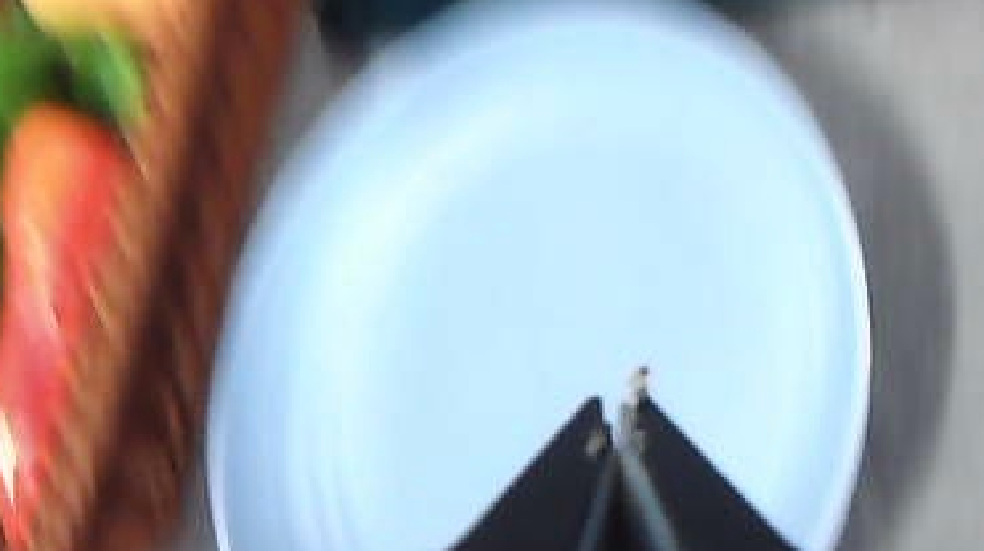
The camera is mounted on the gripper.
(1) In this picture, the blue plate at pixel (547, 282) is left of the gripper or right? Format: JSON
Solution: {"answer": "left"}
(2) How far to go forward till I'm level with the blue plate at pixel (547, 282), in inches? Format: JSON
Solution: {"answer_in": 7.5}
